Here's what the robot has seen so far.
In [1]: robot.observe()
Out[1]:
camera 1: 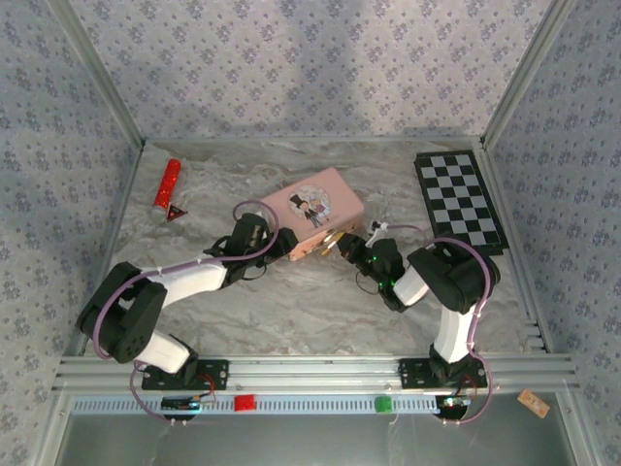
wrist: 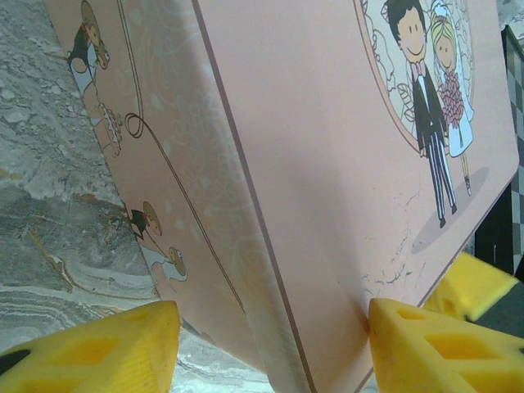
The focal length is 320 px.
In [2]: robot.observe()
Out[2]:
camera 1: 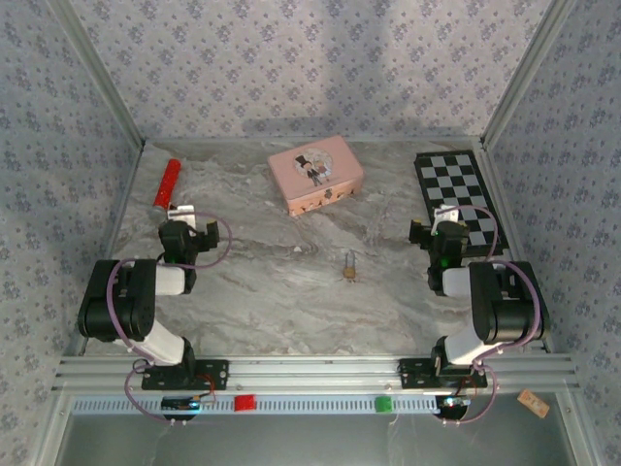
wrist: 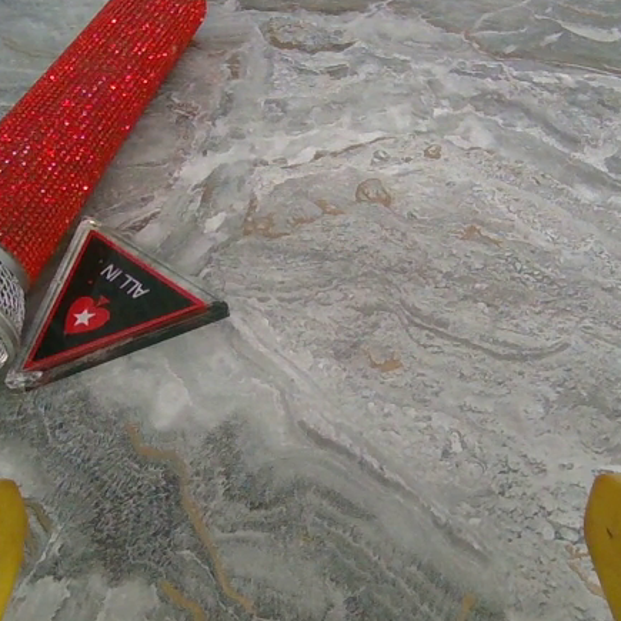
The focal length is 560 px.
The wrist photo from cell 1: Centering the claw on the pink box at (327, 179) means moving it 15 mm to the right and 39 mm up.
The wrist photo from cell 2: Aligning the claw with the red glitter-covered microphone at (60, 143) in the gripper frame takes 85 mm to the left and 37 mm up.
